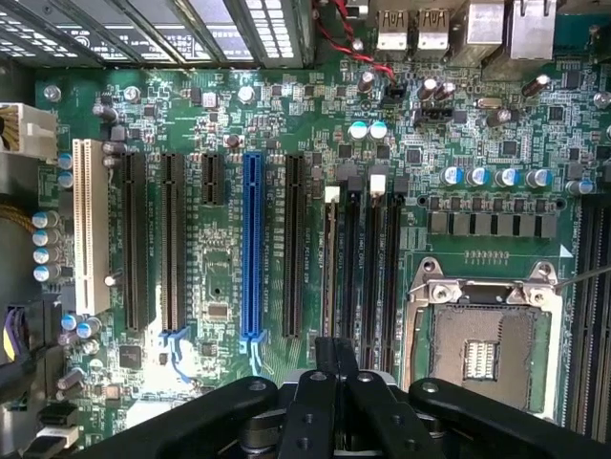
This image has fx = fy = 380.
Prompt: What's the distance from my viewpoint to the green motherboard at x=215, y=277 in meters? Return JSON.
Response: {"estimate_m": 0.195}

Prompt: From where this photo was taken, how far away is the ram at x=331, y=269 in meters? Return JSON.
Response: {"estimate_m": 0.189}

Prompt: closer one? the spot at x=383, y=49 / the spot at x=54, y=387
Return JSON.
Response: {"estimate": "spot at x=383, y=49"}

Prompt: Say the depth of the spot at x=97, y=47. I need it in meters. Return JSON.
Response: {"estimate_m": 0.168}

Prompt: How far is the green motherboard at x=215, y=277 to the spot at x=298, y=340 in meters? Return JSON.
Response: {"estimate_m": 0.054}

Prompt: How far off is the spot at x=298, y=340 from whoever took this picture in meters? Return JSON.
Response: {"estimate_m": 0.194}

